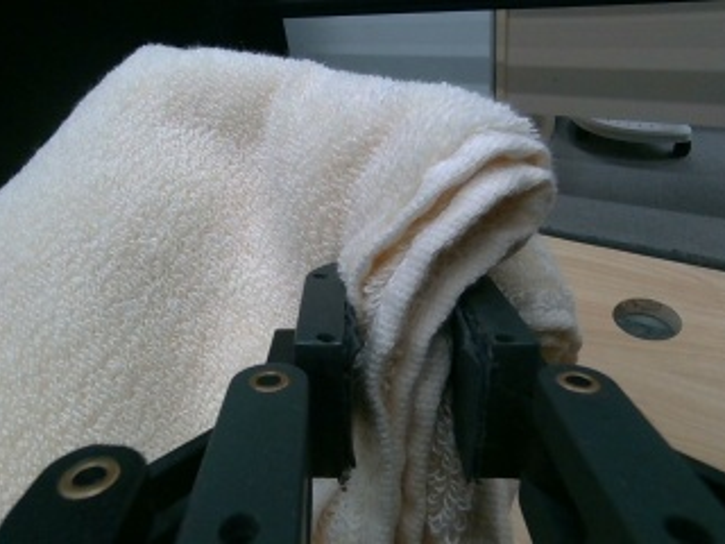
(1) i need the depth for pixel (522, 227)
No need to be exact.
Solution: 8 cm
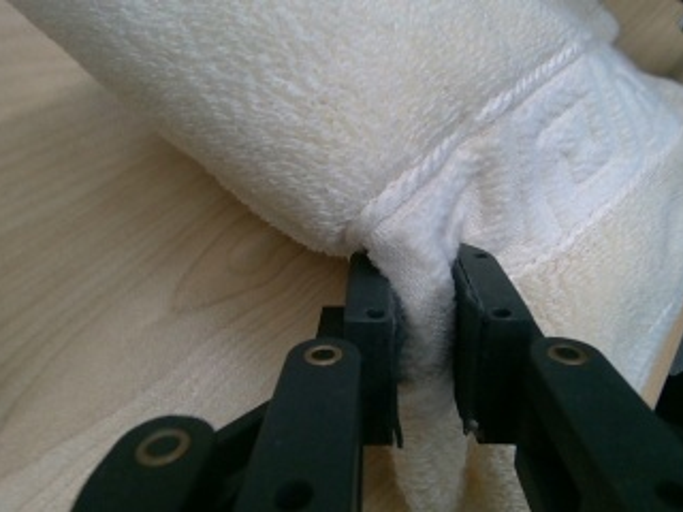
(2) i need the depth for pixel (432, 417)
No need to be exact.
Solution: 9 cm
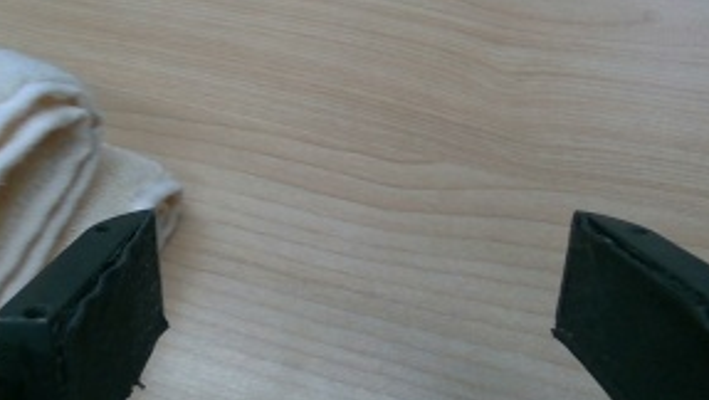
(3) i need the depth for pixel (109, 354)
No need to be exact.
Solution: 7 cm
